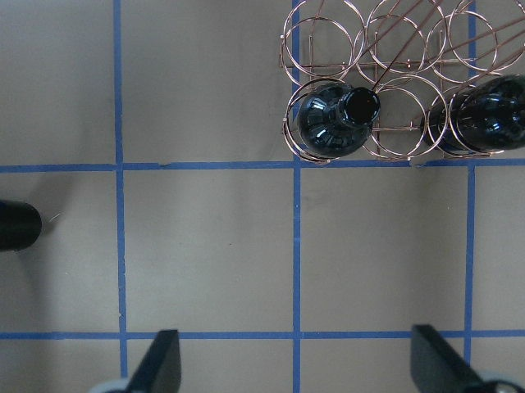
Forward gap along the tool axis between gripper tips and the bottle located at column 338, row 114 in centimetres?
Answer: approximately 13.0 centimetres
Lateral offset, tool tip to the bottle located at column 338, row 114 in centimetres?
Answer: right: 4.2 centimetres
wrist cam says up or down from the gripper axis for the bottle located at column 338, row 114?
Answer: up
